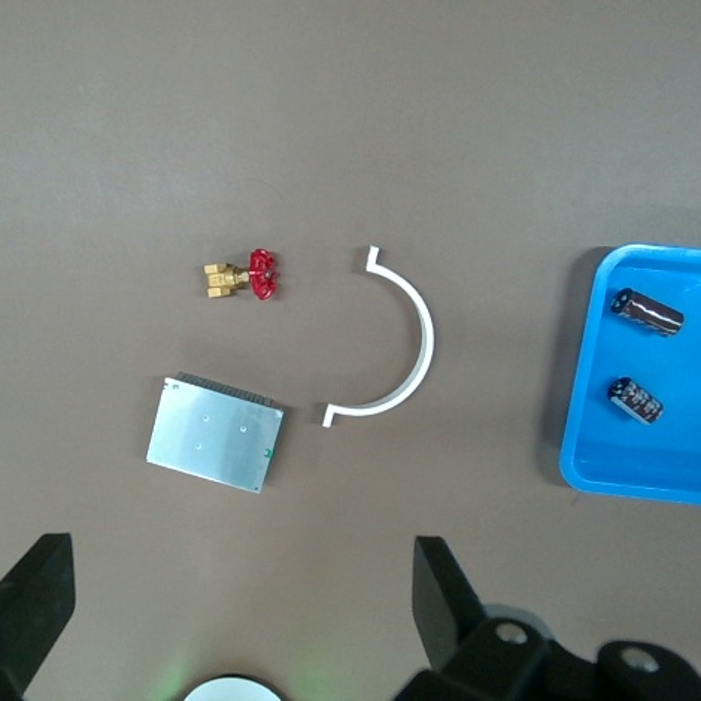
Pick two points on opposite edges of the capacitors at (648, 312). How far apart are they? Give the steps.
Actual span: about 6.9 cm
Opposite edges: (614, 296), (680, 327)
Span in pixels = sqrt((680 - 614)^2 + (327 - 296)^2) = 73 px
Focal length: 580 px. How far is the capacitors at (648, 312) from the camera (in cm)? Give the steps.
Depth = focal length * actual span / span in pixels = 580 * 6.9 / 73 = 54.8 cm
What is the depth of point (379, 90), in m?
0.582
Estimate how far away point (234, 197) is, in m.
0.610
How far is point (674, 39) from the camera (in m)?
0.558
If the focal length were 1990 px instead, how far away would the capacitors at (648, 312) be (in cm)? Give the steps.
Depth = focal length * actual span / span in pixels = 1990 * 6.9 / 73 = 188.1 cm
